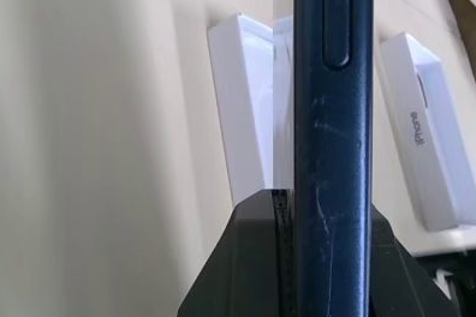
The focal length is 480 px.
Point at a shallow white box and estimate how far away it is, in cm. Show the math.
Position in the image: (418, 100)
Opposite edges: (400, 34), (453, 227)
Apparent size = √((453 - 400)² + (227 - 34)²) = 200 px
Physical size ≈ 16.8 cm
Distance from the camera = focal length × physical size / apparent size = 480 × 16.8 / 200 = 40.3 cm
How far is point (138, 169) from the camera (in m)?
0.167
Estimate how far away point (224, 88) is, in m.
0.211
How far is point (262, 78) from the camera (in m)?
0.229
